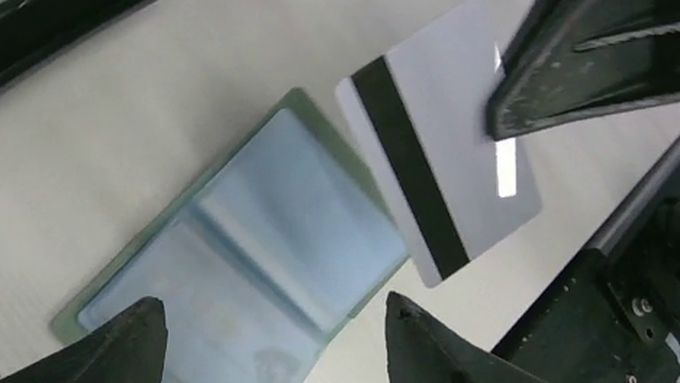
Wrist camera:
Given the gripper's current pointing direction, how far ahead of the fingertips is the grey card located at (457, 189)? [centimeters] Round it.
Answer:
5
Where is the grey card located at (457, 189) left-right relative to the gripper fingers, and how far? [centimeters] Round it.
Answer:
right 6
